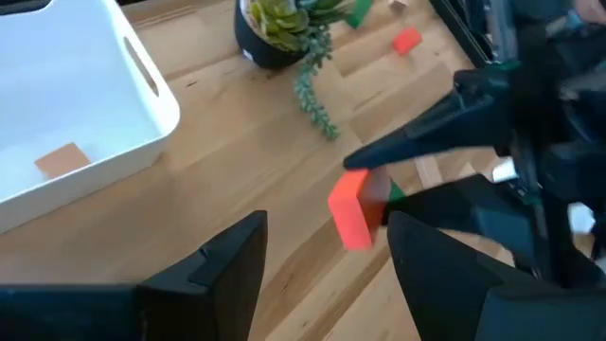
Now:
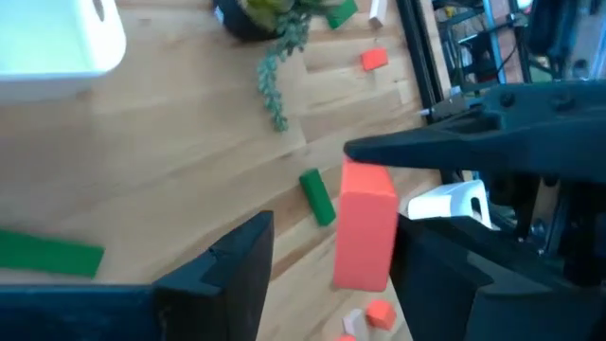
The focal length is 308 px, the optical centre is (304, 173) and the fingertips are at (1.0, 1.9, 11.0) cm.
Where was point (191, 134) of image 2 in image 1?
[254, 167]
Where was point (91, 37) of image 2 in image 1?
[153, 111]
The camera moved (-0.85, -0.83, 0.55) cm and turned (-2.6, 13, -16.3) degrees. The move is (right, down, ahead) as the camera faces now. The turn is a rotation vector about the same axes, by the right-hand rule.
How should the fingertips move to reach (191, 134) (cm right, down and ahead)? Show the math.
In image 1: (254, 167)
Lens distortion: small
Without the rotation = (254, 167) rotated by (2.6, -13, 16.3) degrees = (185, 127)
Disparity in y = 127 − 134 = -7 px, too small to triangulate
Depth ≈ 30.7 cm
Right of the camera = (x − centre x) × depth ÷ focal length = (191 − 304) × 30.7 ÷ 308 = -11.3 cm
Down from the camera = (y − centre y) × depth ÷ focal length = (134 − 173) × 30.7 ÷ 308 = -3.9 cm
From the fingertips = (right, down, depth) − fingertips = (-11.3, -3.9, 30.7) − (1.0, 1.9, 11.0) = (-12.3, -5.8, 19.7) cm
If I closed now, would that point be between the fingertips? no
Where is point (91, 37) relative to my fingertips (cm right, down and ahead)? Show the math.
In image 1: (153, 111)
Lens distortion: small
Without the rotation = (153, 111) rotated by (2.6, -13, 16.3) degrees = (83, 28)
Disparity in y = 28 − 37 = -9 px, too small to triangulate
Depth ≈ 23.4 cm
Right of the camera ≈ -16.5 cm
Down from the camera ≈ -10.5 cm
From the fingertips = (right, down, depth) − fingertips = (-16.5, -10.5, 23.4) − (1.0, 1.9, 11.0) = (-17.5, -12.4, 12.4) cm
If I closed now, would that point be between the fingertips? no
